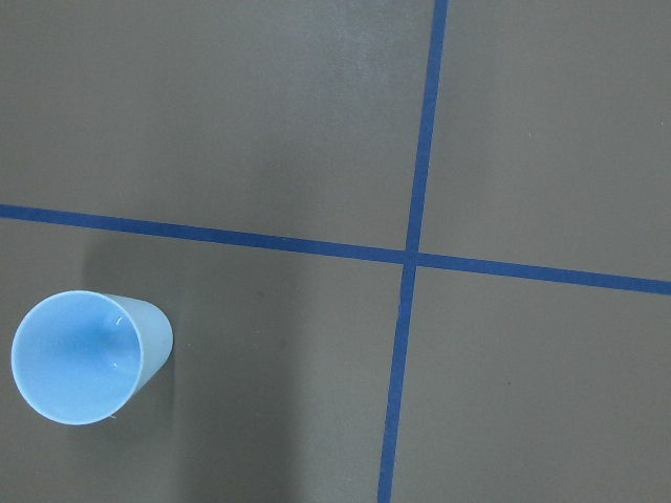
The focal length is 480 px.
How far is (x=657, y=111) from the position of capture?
0.364 metres

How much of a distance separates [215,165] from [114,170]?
0.249 ft

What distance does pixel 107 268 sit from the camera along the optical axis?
36.3cm

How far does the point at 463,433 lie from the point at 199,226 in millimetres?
250

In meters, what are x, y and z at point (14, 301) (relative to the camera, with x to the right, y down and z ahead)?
(-0.242, 0.039, 0.362)

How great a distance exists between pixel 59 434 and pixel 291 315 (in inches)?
7.69

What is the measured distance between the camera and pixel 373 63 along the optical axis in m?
0.365

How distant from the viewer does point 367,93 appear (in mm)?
365

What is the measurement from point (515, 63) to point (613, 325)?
0.690 ft

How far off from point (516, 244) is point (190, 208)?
0.246 meters

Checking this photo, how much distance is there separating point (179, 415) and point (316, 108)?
0.825 feet

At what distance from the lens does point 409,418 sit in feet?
1.179

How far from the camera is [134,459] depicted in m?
0.359

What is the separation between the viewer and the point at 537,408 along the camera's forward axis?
1.178 ft

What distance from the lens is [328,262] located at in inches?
14.25

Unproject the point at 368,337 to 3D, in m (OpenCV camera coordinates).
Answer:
(0.024, 0.066, 0.361)

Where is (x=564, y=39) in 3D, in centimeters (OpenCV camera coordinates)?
(17.3, -16.0, 36.6)

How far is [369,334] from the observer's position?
0.361 meters
